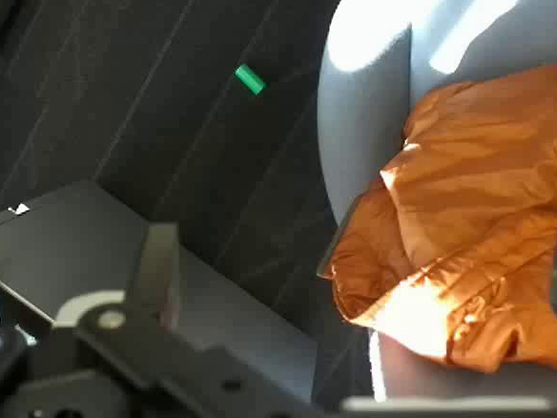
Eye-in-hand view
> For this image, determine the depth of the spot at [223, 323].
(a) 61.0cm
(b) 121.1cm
(b)
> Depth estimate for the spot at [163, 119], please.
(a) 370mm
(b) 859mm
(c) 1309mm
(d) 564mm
(c)
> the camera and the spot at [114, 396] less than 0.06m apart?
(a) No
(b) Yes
(a)
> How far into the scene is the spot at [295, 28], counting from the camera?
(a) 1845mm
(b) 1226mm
(b)
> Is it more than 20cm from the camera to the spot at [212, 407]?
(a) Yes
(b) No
(b)
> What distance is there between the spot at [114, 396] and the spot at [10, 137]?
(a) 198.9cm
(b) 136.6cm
(b)
